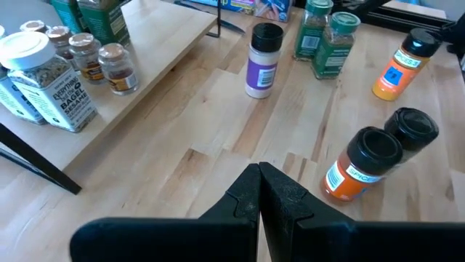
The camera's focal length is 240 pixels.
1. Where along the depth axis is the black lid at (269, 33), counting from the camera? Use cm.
32.7 centimeters
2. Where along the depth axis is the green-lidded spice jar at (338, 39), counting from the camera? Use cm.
38.0 centimeters
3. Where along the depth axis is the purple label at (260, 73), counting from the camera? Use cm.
36.3 centimeters
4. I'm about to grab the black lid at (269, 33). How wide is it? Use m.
0.042 meters
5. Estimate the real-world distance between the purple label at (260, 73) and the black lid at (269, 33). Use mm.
60 millimeters
